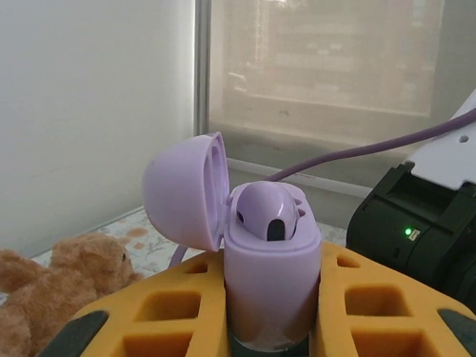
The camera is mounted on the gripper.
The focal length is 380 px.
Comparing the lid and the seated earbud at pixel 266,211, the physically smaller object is the seated earbud.
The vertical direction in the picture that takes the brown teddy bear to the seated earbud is up.
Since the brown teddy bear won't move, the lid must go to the left in the image to meet it.
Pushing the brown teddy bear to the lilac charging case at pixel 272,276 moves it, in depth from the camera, closer
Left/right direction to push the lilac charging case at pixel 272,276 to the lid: left.
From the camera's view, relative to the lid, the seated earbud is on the right.
